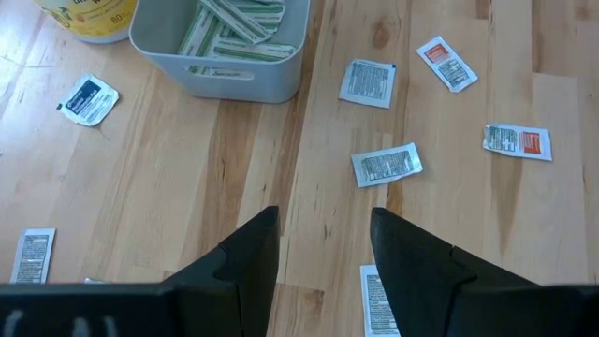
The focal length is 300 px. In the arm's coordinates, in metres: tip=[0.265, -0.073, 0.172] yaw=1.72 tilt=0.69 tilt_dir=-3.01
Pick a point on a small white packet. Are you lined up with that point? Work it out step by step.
Small white packet: pixel (367, 84)
Going straight down, the gripper lands at: (312, 254)
Gap right in the picture ≈ 0.058 m
Gap up in the picture ≈ 0.165 m
Picture right, in the arm's axes = (cos(yaw), sin(yaw)) = (cos(1.72), sin(1.72)) = (-0.149, 0.989)
Picture up, in the arm's axes = (-sin(yaw), cos(yaw)) = (-0.989, -0.149)
Move = gap right × picture right + gap up × picture up = 0.058 × (-0.149, 0.989) + 0.165 × (-0.989, -0.149) = (-0.172, 0.033) m
Target = tip + move = (0.265, -0.073) + (-0.172, 0.033) = (0.093, -0.040) m
Length of the move = √((-0.172)² + 0.033²) = 0.175 m
Lined up (within 0.02 m)? 0.175 ≥ 0.02, so no
